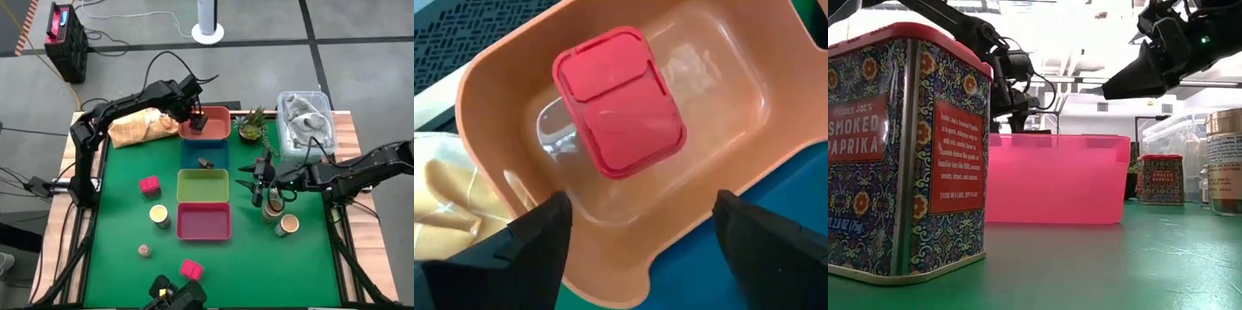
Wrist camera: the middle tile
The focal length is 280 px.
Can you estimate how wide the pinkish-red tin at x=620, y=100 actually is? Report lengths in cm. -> Approximately 4.4 centimetres.
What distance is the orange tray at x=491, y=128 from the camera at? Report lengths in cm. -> Approximately 13.5 centimetres.
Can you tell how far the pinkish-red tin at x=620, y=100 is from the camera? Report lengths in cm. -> Approximately 12.4 centimetres.
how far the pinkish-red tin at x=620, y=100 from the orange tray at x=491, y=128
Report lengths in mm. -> Approximately 64 millimetres.
